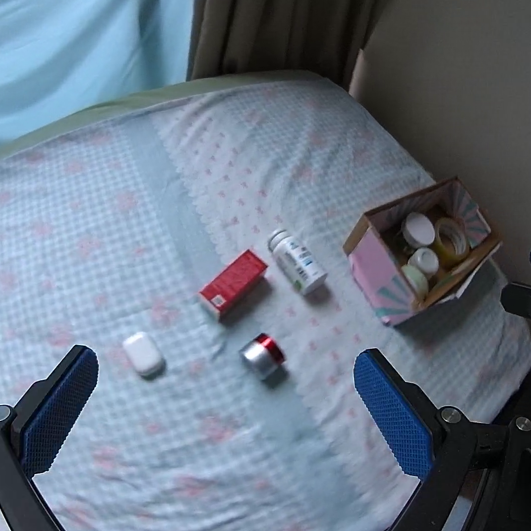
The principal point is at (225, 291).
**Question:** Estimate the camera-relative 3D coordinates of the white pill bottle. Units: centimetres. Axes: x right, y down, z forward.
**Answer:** (10.4, -0.2, 44.8)

